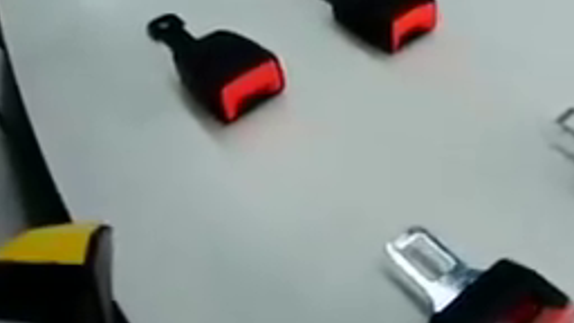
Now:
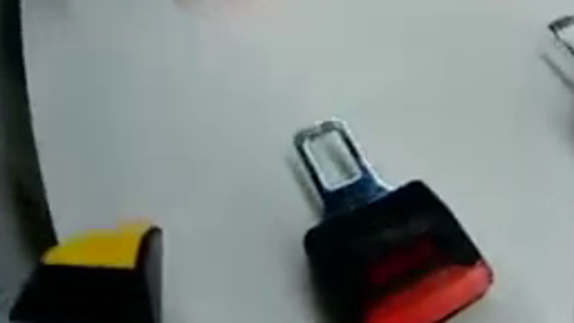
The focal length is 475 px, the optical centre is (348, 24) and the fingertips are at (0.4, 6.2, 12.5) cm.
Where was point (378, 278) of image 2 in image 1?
out of view
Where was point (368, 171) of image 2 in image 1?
[459, 259]
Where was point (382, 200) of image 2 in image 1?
[479, 279]
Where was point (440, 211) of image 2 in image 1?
[531, 276]
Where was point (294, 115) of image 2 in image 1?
[373, 230]
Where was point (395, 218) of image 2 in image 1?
[496, 290]
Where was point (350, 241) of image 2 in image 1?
[464, 316]
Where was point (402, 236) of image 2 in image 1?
[506, 302]
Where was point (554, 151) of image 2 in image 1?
out of view
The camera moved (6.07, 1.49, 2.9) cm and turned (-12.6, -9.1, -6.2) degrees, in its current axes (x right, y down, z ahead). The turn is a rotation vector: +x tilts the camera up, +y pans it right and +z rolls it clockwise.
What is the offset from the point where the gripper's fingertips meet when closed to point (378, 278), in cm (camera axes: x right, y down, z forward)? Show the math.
In image 1: out of view, so can't triangulate
Depth: about 12.4 cm
Right of the camera: about 0.9 cm
Down from the camera: about 7.4 cm
From the fingertips = (right, down, depth) - fingertips = (0.9, 7.4, 12.4) - (0.4, 6.2, 12.5) = (0.5, 1.2, -0.1) cm
Is that point where the fingertips would close? maybe
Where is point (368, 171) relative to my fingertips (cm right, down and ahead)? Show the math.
In image 1: (459, 259)
Lens distortion: large, but it has little effect on this depth
With the camera's turn undone = (459, 259) rotated by (12.6, 9.1, 6.2) degrees = (509, 161)
Parallax in x = 509 - 368 = 141 px
Pixels from centre = 509 - 348 = 161 px
Depth = (focal length * move right - pixels from centre * move ahead) / parallax = (475 * 6.07 - 161 * 2.9) / 141 = (2883.25 - 466.9) / 141 = 2416.35 / 141 = 17.1 cm
Right of the camera: about 0.8 cm
Down from the camera: about 5.5 cm
From the fingertips = (right, down, depth) - fingertips = (0.8, 5.5, 17.1) - (0.4, 6.2, 12.5) = (0.4, -0.7, 4.6) cm
Is that point where the fingertips would close? no
